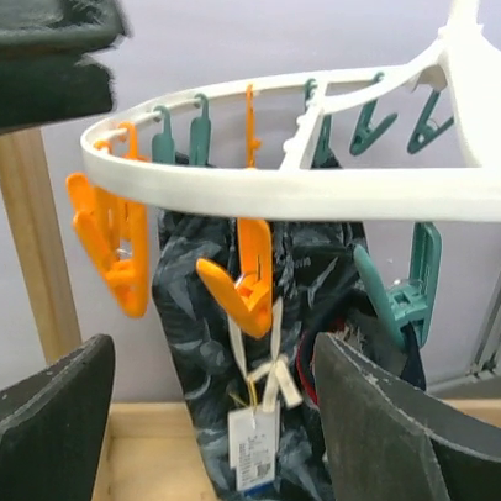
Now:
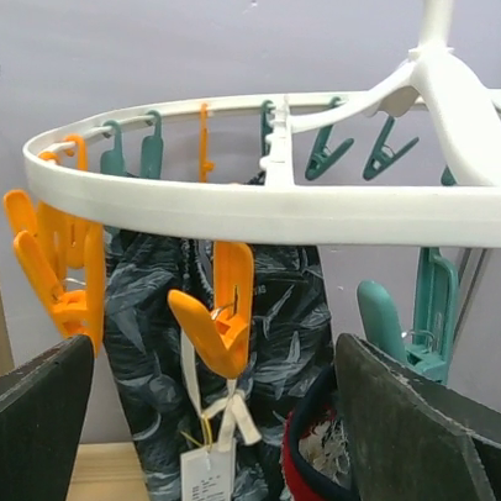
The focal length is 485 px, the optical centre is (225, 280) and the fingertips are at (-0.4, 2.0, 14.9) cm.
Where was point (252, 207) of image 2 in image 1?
[262, 189]
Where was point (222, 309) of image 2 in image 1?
[246, 275]
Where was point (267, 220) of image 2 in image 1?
[274, 200]
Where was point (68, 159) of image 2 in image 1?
[120, 145]
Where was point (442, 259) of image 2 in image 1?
[432, 233]
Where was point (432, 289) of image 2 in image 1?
[424, 249]
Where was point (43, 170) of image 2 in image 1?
[95, 159]
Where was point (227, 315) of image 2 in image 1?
[252, 281]
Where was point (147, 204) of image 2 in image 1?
[177, 187]
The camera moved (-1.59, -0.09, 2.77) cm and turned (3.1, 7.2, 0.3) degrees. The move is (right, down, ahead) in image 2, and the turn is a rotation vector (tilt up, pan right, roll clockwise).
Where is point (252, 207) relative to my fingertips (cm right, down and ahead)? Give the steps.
In image 1: (262, 189)
Lens distortion: small
With the camera's turn undone = (262, 189) rotated by (-3.1, -7.2, -0.3) degrees = (200, 216)
Disparity in x = 200 − 252 = -52 px
Pixels from centre = 200 − 225 = -25 px
Depth = (focal length × move right − pixels from centre × move ahead) ÷ disparity = (485 × (-1.59) − (-25) × 2.77) ÷ (-52) = (-771.15 − (-69.25)) ÷ (-52) = -701.9 ÷ (-52) = 13.5 cm
Right of the camera = (x − centre x) × depth ÷ focal length = (252 − 225) × 13.5 ÷ 485 = 0.8 cm
Down from the camera = (y − centre y) × depth ÷ focal length = (207 − 280) × 13.5 ÷ 485 = -2.0 cm
Offset = (right, down, depth) − fingertips = (0.8, -2.0, 13.5) − (-0.4, 2.0, 14.9) = (1.2, -4.0, -1.4) cm
Between the fingers? no
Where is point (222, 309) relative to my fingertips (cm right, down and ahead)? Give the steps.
In image 1: (246, 275)
Lens distortion: small
With the camera's turn undone = (246, 275) rotated by (-3.1, -7.2, -0.3) degrees = (185, 301)
Disparity in x = 185 − 222 = -37 px
Pixels from centre = 185 − 225 = -40 px
Depth = (focal length × move right − pixels from centre × move ahead) ÷ disparity = (485 × (-1.59) − (-40) × 2.77) ÷ (-37) = (-771.15 − (-110.8)) ÷ (-37) = -660.35 ÷ (-37) = 17.8 cm
Right of the camera = (x − centre x) × depth ÷ focal length = (222 − 225) × 17.8 ÷ 485 = -0.1 cm
Down from the camera = (y − centre y) × depth ÷ focal length = (309 − 280) × 17.8 ÷ 485 = 1.1 cm
Offset = (right, down, depth) − fingertips = (-0.1, 1.1, 17.8) − (-0.4, 2.0, 14.9) = (0.3, -0.9, 2.9) cm
Between the fingers? no
